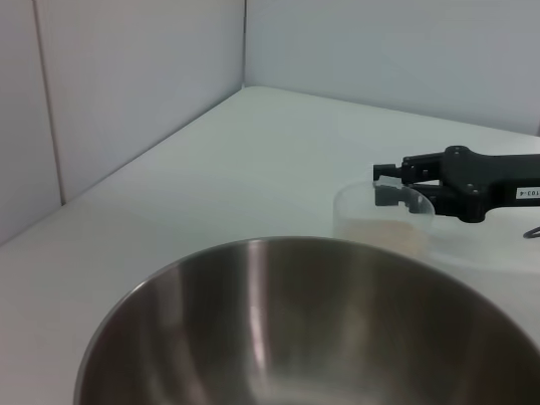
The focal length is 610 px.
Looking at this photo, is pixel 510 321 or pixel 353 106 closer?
pixel 510 321

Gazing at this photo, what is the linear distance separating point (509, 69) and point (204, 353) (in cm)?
56.0

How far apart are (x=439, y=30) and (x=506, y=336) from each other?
0.514 m

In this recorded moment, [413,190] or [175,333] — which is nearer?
[175,333]

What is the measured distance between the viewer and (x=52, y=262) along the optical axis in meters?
0.494

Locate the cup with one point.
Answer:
(383, 220)

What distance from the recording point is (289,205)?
59.2 cm

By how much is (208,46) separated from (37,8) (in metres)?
0.297

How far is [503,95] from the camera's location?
0.765 m

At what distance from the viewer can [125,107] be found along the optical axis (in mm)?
630

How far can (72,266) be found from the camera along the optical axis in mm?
492

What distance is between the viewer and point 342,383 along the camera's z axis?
38.6 centimetres

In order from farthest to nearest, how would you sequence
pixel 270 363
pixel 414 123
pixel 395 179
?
1. pixel 414 123
2. pixel 395 179
3. pixel 270 363

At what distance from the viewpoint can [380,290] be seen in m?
0.382

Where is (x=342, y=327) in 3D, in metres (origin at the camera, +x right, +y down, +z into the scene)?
(0.046, 0.079, 0.390)

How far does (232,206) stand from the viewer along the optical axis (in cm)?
58.6

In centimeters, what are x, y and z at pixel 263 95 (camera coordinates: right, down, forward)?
(-0.9, -14.7, 84.4)

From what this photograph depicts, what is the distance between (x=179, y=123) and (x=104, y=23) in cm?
18.8
